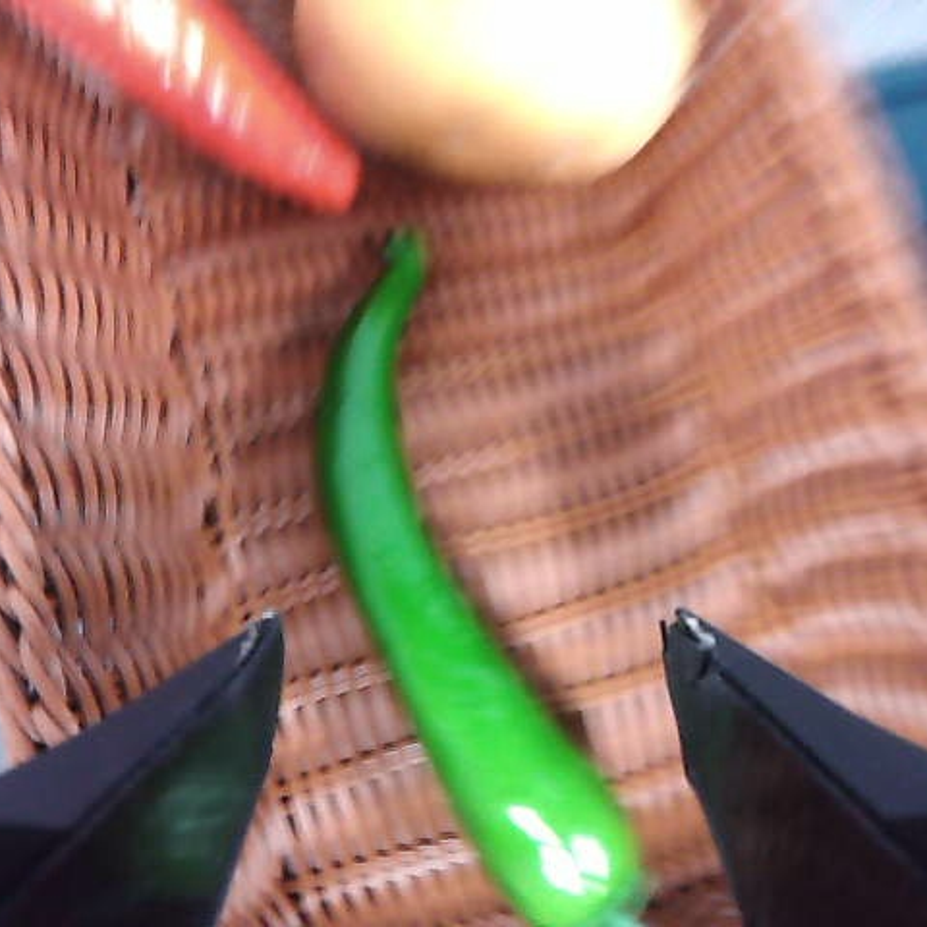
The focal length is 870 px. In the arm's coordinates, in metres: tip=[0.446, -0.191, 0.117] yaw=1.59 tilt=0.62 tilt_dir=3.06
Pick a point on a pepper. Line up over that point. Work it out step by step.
Pepper: at (443, 638)
Spot straight below the gripper: (458, 659)
Gap right in the picture ≈ -0.004 m
Gap up in the picture ≈ 0.005 m
Picture right, in the arm's axes = (cos(yaw), sin(yaw)) = (cos(1.59), sin(1.59)) = (-0.019, 1.000)
Picture up, in the arm's axes = (-sin(yaw), cos(yaw)) = (-1.000, -0.019)
Move = gap right · picture right + gap up · picture up = -0.004 · (-0.019, 1.000) + 0.005 · (-1.000, -0.019) = (-0.005, -0.004) m
New position = tip + move = (0.446, -0.191) + (-0.005, -0.004) = (0.441, -0.195) m
Length of the move = √((-0.005)² + (-0.004)²) = 0.006 m
Lined up before moving (within 0.02 m)? 0.006 < 0.02, so yes
